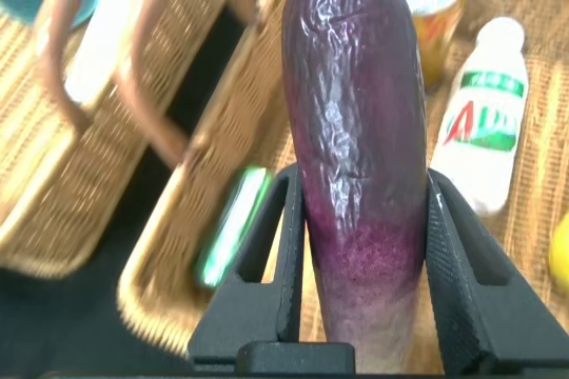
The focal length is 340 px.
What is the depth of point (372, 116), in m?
0.083
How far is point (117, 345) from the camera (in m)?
0.228
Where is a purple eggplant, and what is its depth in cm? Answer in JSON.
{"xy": [353, 158], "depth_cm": 8.5}
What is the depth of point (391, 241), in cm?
9.2
